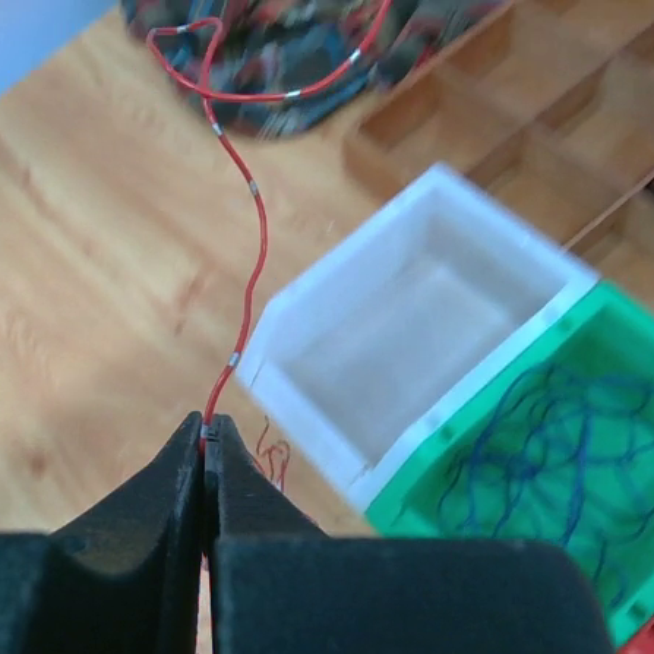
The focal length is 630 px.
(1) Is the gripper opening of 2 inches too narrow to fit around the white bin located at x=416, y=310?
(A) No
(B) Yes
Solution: B
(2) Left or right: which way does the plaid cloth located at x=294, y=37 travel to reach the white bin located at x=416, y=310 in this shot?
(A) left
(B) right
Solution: B
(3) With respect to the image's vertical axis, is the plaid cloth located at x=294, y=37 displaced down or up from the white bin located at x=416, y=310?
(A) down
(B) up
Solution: B
